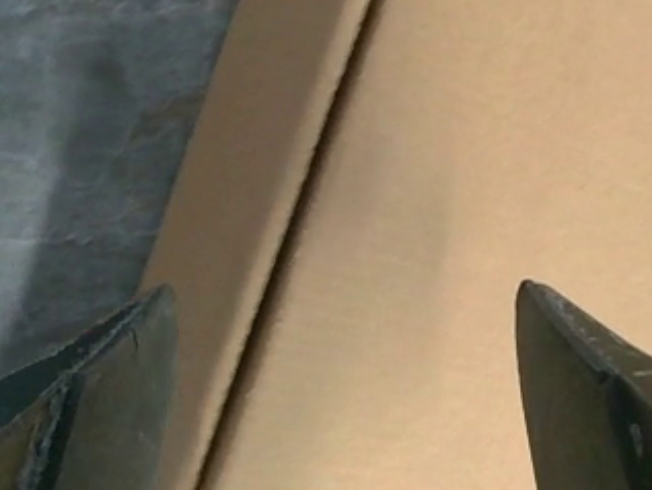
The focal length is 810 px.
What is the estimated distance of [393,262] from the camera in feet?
0.605

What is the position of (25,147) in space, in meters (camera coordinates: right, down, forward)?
(-0.073, -0.024, 0.198)

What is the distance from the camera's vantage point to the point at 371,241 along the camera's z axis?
0.179m

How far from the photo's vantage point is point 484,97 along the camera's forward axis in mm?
183

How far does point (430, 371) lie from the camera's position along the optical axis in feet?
0.663

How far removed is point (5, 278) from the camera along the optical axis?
0.205 metres

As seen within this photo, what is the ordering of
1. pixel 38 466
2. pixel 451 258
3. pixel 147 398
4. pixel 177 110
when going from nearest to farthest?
pixel 38 466 < pixel 147 398 < pixel 451 258 < pixel 177 110

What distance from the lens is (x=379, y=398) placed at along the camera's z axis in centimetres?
19.5

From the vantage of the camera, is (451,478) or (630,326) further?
(630,326)

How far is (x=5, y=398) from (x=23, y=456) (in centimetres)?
1.5

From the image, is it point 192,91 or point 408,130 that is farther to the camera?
point 192,91

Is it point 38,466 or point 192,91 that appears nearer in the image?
point 38,466

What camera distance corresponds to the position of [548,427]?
126 mm

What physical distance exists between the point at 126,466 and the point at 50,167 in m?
0.107

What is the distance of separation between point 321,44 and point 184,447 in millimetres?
91

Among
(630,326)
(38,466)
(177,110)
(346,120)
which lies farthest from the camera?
(630,326)

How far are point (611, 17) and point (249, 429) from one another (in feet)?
0.435

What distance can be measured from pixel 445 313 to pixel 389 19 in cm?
7.4

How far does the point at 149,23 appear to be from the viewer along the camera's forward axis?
0.204m

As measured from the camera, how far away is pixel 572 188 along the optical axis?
0.683 feet

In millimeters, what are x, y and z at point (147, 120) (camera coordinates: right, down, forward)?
(-47, -33, 211)

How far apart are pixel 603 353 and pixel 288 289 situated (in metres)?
0.079

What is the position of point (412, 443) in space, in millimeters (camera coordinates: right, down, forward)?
(22, 50, 206)
